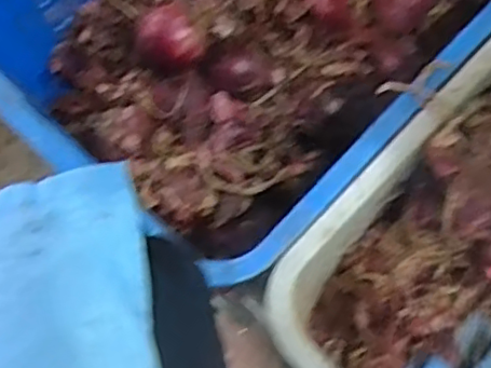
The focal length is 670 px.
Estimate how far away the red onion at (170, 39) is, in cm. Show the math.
Endpoints: (151, 8), (189, 67)
Actual size ~ 7.3 cm
Size in the image = sqrt((189 - 151)**2 + (67 - 8)**2) = 70 px
Distance from the camera = focal length * actual size / size in the image = 670 * 7.3 / 70 = 69.9 cm
